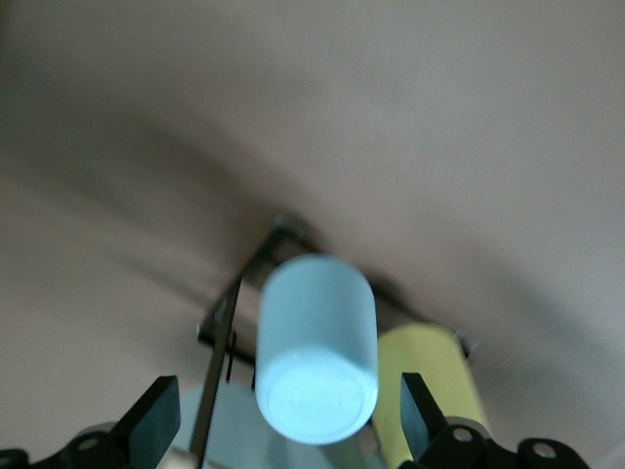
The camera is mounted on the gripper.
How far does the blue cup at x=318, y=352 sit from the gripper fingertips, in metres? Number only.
0.018

